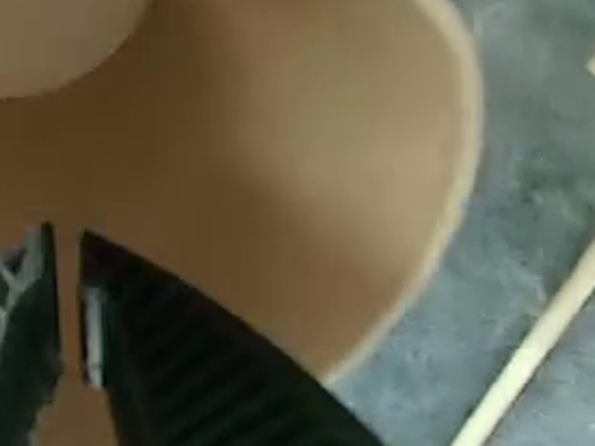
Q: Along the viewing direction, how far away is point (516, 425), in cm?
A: 26.3 cm
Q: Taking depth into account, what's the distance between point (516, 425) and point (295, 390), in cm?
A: 17.1 cm
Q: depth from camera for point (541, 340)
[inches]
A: 9.6 in
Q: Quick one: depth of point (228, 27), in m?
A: 0.165 m
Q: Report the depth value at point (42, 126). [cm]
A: 17.8 cm
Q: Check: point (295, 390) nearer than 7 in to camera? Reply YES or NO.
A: YES
